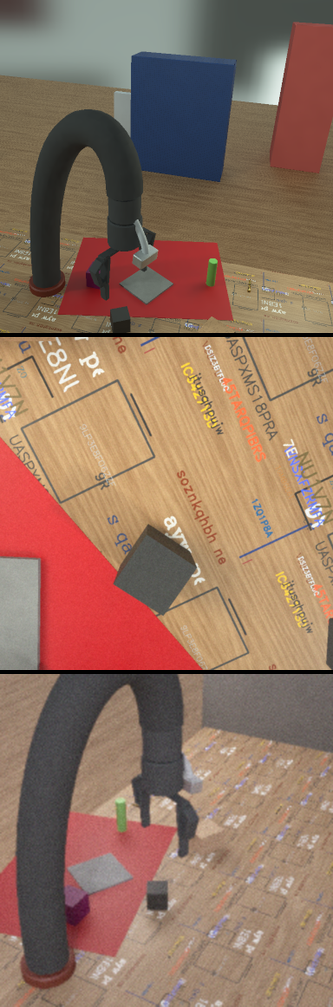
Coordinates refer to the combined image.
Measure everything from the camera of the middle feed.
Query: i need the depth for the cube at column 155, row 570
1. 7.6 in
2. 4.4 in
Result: 1. 7.6 in
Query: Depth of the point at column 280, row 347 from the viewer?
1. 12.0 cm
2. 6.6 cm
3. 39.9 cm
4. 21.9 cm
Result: 4. 21.9 cm
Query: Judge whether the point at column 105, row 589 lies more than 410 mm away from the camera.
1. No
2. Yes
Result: 1. No
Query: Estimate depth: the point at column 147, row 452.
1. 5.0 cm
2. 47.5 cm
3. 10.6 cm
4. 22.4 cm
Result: 4. 22.4 cm
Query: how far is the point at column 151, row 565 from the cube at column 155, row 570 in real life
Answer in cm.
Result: 0.4 cm.
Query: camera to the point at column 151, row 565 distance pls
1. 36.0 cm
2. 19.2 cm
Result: 2. 19.2 cm
